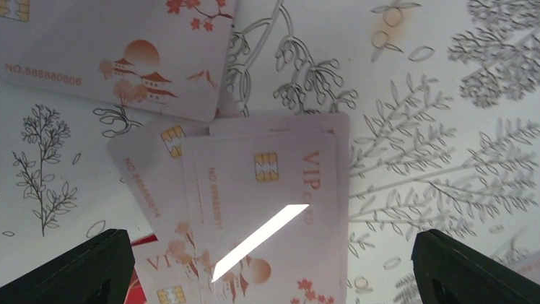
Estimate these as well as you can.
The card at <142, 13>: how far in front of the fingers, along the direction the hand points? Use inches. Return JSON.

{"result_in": 1.8}

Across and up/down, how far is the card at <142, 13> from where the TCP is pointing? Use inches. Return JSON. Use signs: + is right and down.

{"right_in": -1.9, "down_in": -2.5}

